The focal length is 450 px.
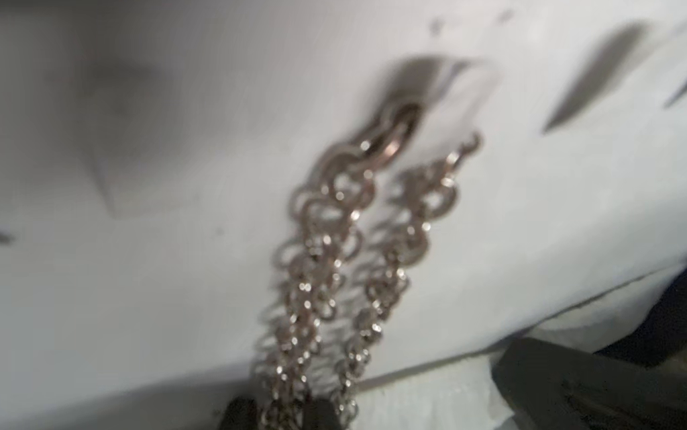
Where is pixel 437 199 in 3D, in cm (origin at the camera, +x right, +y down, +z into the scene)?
(1.3, -0.3, 7.0)

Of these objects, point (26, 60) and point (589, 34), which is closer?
point (26, 60)

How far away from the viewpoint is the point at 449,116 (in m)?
0.057

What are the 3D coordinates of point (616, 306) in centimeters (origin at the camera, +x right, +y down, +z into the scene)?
(8.2, 2.5, 15.6)

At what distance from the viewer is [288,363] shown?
0.089 m

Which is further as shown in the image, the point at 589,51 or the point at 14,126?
the point at 589,51

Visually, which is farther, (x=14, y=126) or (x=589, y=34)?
(x=589, y=34)

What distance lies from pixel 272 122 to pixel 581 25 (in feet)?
0.121

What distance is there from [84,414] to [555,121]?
0.086 metres

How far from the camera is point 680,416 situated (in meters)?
0.122

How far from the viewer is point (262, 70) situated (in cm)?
4.2

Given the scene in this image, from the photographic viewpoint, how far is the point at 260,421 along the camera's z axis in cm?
10.0

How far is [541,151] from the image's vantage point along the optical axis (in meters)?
0.070

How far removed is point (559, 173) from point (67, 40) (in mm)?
72

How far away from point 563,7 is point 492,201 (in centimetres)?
3.1

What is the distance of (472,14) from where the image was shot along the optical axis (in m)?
0.047

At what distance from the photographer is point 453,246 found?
8.3 cm

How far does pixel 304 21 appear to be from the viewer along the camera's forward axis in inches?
1.57

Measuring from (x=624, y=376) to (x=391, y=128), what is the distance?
107 millimetres

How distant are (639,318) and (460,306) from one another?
95 millimetres

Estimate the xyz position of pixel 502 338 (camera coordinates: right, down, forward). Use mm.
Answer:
(43, 32, 140)
